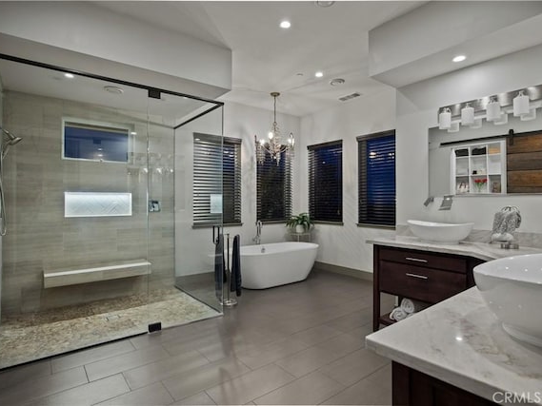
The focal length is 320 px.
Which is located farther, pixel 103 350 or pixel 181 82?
pixel 181 82

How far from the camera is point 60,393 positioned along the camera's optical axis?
7.40 feet

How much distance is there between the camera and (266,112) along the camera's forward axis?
589cm

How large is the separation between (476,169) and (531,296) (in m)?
2.66

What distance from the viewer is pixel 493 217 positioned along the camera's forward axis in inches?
114

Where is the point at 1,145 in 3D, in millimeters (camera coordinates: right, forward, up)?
(-2728, 3311, 588)

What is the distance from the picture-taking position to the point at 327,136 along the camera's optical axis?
19.3 ft

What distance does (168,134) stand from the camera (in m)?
4.30

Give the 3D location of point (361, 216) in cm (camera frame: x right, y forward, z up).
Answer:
(150, 533, -22)

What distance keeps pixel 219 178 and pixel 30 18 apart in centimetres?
229

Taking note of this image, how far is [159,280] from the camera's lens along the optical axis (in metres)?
4.49

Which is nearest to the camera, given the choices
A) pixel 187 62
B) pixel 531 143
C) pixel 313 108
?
pixel 531 143

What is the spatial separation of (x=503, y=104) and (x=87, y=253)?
4965 mm

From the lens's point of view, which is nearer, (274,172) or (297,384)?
(297,384)

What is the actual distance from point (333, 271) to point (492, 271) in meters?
4.72

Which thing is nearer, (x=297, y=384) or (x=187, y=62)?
(x=297, y=384)

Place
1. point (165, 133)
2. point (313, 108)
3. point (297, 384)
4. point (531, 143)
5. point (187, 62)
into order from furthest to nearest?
1. point (313, 108)
2. point (165, 133)
3. point (187, 62)
4. point (531, 143)
5. point (297, 384)

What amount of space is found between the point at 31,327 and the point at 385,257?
374cm

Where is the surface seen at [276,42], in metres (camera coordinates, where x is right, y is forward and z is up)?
(0.06, 3.46, 1.73)

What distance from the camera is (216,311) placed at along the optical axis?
12.6ft

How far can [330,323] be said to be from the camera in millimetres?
3437

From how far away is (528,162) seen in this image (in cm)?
272

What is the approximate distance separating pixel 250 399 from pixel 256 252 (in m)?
3.30
